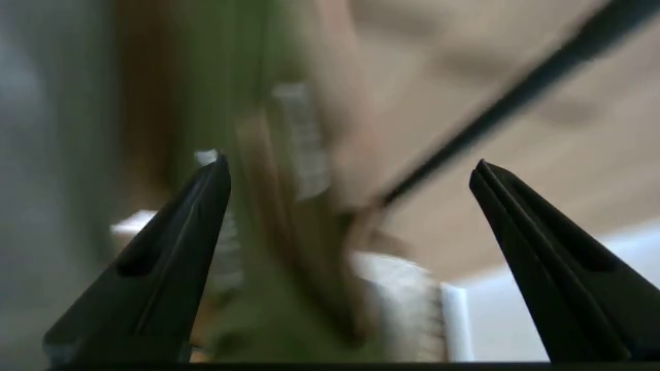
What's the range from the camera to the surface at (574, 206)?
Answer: ~0.722 m
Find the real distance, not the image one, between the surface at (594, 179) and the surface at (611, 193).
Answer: ~0.061 m
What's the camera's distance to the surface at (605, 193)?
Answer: ~0.678 m
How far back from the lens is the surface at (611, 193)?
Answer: ~0.676 m
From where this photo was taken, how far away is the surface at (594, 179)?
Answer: ~0.655 m
